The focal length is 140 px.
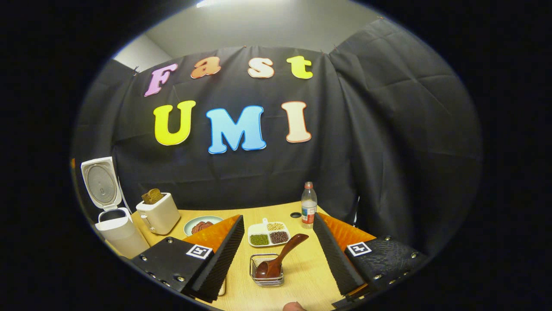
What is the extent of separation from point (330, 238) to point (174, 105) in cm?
104.9

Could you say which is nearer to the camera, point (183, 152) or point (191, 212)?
point (191, 212)

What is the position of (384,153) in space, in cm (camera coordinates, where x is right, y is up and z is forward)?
(55.0, 2.0, 55.8)

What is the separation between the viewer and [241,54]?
76.0cm

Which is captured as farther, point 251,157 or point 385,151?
point 251,157

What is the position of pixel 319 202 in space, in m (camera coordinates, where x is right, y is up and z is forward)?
(0.280, -0.340, 0.848)

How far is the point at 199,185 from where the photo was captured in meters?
0.772

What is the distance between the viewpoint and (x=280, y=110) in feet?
2.718

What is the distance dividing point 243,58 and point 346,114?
2.878ft

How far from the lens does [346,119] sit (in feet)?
2.565

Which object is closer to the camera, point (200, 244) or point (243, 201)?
point (200, 244)

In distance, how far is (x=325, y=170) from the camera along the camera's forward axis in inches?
33.21

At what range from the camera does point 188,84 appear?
2.252 feet

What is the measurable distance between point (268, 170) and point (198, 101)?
68.7cm

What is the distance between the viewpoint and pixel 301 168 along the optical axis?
2.815ft

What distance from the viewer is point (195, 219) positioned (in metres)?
0.524

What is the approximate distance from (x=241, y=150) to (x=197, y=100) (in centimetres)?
49.2
